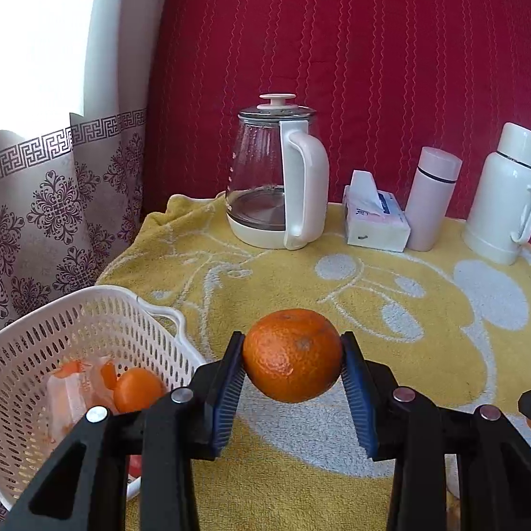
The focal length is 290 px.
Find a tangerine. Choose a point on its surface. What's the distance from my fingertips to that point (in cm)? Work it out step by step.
Where the fingertips would meet: at (290, 343), depth ≈ 13.1 cm
Tangerine: at (292, 349), depth ≈ 10.2 cm
Ahead = object depth − fingertip depth = 10.2 − 13.1 = -2.9 cm
Right of the fingertips ≈ 0.1 cm
Down from the fingertips ≈ -0.5 cm
Total distance = √(ahead² + right² + down²) = √((-2.9)² + 0.1² + (-0.5)²) = 2.9 cm
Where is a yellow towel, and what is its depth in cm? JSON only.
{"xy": [472, 332], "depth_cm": 29.1}
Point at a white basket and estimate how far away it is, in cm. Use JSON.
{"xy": [96, 321], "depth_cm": 20.7}
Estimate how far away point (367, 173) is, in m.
0.477
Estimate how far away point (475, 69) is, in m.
0.621
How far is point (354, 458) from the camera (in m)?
0.179
